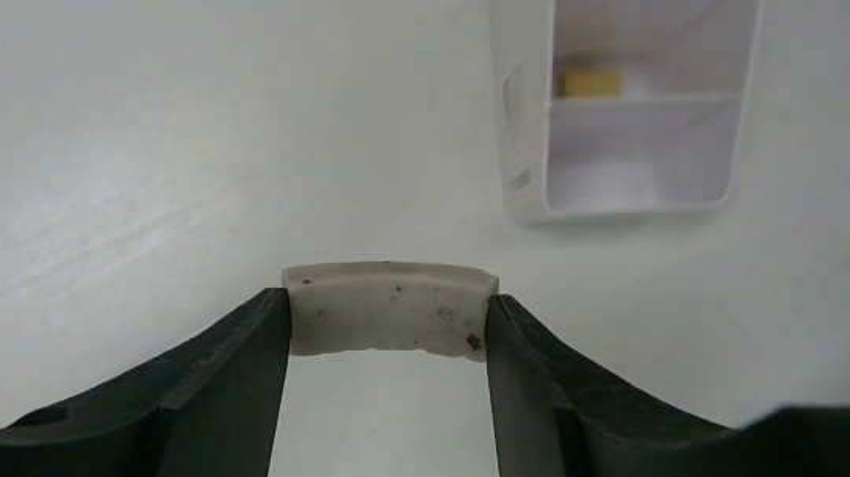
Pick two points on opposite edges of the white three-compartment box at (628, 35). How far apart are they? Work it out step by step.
True size ≈ 13.2 cm
Endpoints: (492, 35), (755, 35)
Size in pixels = 755 − 492 = 263 px
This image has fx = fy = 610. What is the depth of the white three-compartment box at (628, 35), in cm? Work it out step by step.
Depth = focal length × true size ÷ size in pixels = 610 × 13.2 ÷ 263 = 30.6 cm
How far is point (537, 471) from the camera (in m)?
0.089
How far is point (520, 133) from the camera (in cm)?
30.8
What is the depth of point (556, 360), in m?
0.098
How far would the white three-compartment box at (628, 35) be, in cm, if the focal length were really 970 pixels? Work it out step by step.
Depth = focal length × true size ÷ size in pixels = 970 × 13.2 ÷ 263 = 48.7 cm
